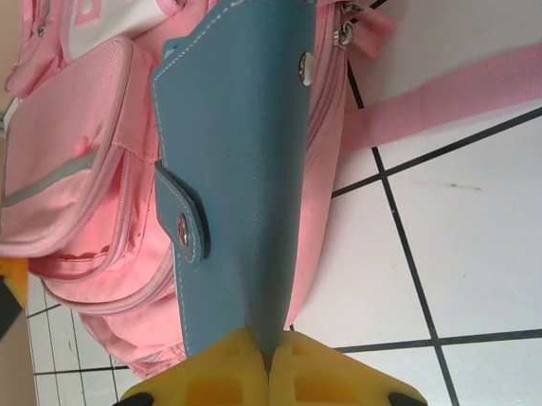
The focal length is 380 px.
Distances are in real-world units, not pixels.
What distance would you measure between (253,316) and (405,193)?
161 mm

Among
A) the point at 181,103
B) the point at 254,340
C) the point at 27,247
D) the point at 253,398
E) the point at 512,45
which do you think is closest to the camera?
the point at 253,398

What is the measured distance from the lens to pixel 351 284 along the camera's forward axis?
0.790ft

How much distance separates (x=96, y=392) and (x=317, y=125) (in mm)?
476

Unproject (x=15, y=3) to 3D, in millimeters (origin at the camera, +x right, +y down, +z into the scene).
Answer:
(-373, -292, 541)

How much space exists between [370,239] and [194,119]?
16.3cm

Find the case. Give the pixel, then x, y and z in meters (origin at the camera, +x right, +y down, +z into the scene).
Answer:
(243, 173), at (-0.006, -0.006, 0.082)

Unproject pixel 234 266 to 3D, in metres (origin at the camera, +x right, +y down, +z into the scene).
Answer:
(-0.009, 0.016, 0.091)

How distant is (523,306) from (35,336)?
719 mm

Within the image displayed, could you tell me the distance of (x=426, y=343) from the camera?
21.1 cm

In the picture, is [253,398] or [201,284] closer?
[253,398]

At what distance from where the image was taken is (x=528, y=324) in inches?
7.10

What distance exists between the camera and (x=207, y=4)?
0.674 feet

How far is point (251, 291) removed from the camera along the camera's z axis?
0.278 feet

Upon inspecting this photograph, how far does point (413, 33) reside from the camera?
0.712 ft

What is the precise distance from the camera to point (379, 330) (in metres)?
0.228

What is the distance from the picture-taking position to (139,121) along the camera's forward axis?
21.1cm

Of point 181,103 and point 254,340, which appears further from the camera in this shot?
point 181,103
